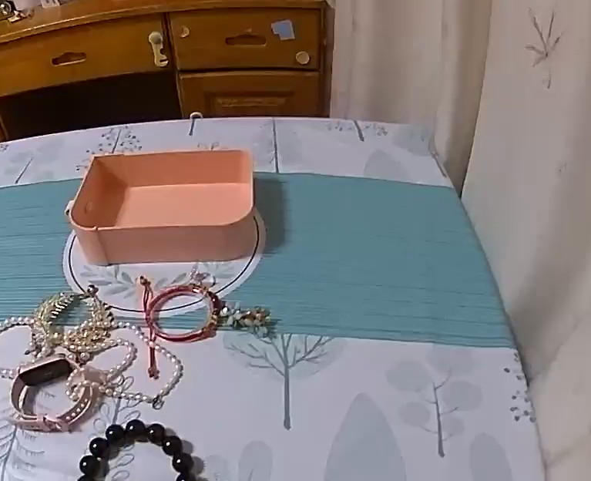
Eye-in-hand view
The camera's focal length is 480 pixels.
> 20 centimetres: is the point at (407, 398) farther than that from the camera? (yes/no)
Yes
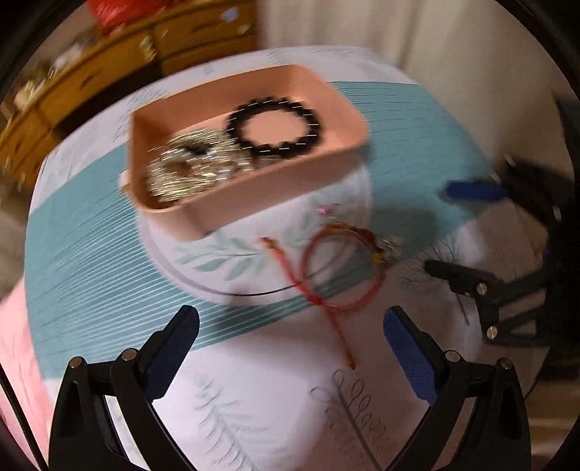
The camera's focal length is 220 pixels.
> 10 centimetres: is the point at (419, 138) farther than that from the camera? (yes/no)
Yes
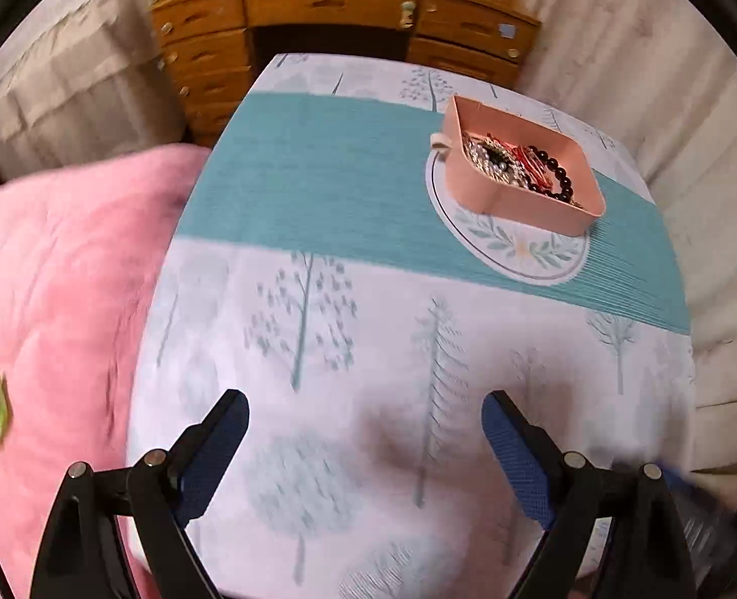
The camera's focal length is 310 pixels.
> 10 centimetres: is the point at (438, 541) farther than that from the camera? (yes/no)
Yes
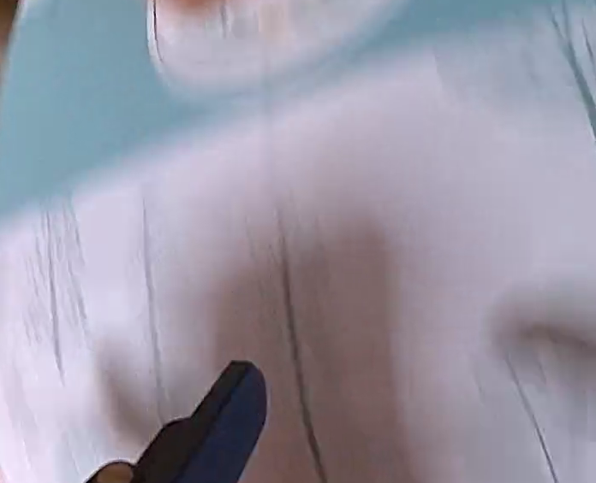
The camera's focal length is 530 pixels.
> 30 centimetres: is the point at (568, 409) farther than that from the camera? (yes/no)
No
